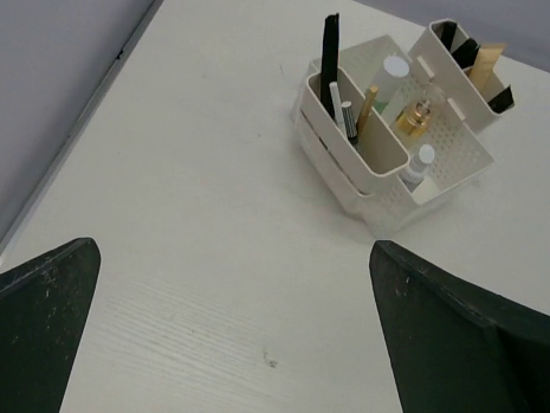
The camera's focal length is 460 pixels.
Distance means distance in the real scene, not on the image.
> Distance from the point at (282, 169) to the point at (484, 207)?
Approximately 26.2 centimetres.
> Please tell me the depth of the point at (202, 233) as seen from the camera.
The point at (202, 233) sits about 50.4 centimetres away.
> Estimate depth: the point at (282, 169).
Roughly 55.9 centimetres.
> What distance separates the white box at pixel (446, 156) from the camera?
I'd say 55.1 centimetres.
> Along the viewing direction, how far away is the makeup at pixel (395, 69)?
The makeup at pixel (395, 69) sits about 50.1 centimetres away.
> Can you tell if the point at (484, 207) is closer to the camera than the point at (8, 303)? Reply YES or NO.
NO
